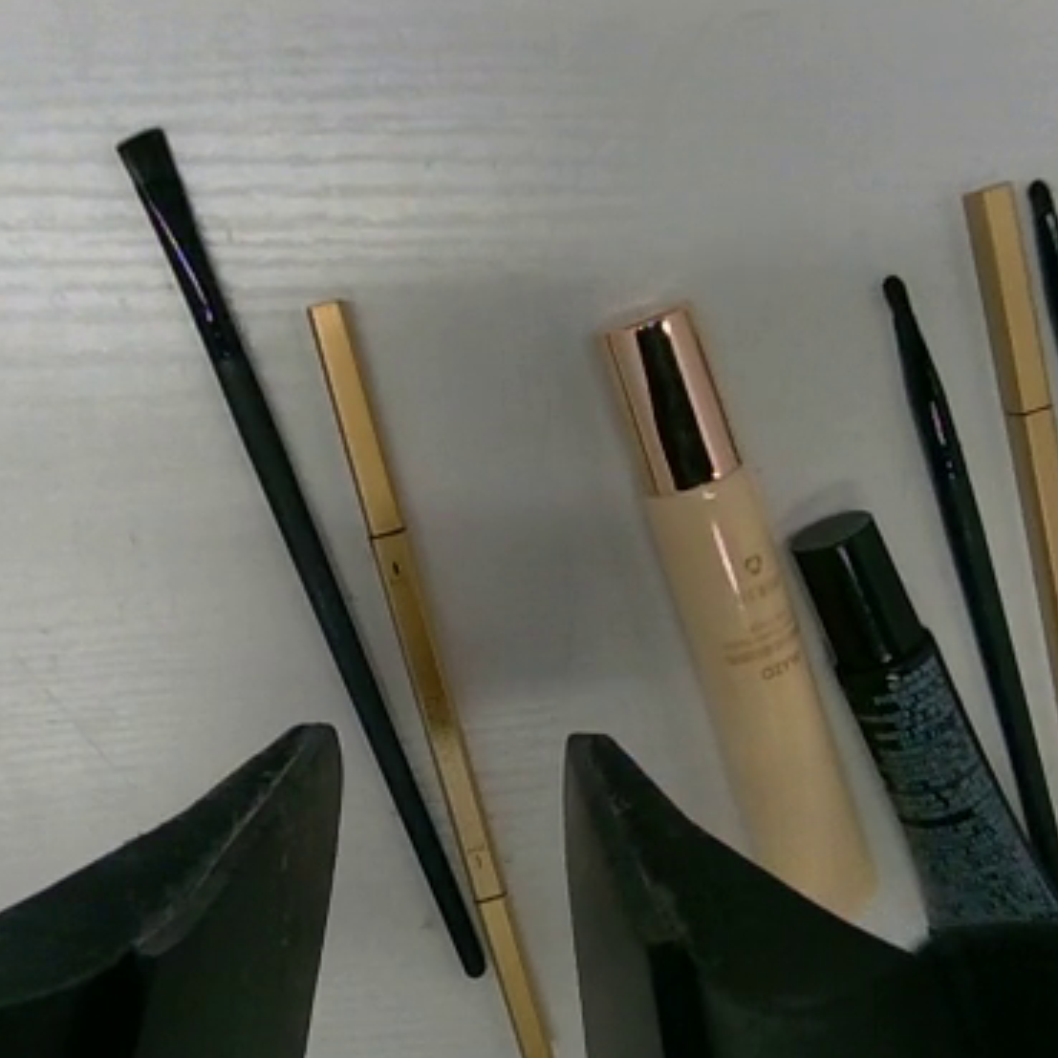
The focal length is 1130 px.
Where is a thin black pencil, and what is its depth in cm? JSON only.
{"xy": [144, 153], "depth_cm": 17.7}
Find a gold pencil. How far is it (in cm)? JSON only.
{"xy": [379, 503], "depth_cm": 19.3}
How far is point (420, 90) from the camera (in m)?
0.180
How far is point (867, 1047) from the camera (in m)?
0.041
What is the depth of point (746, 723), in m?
0.200
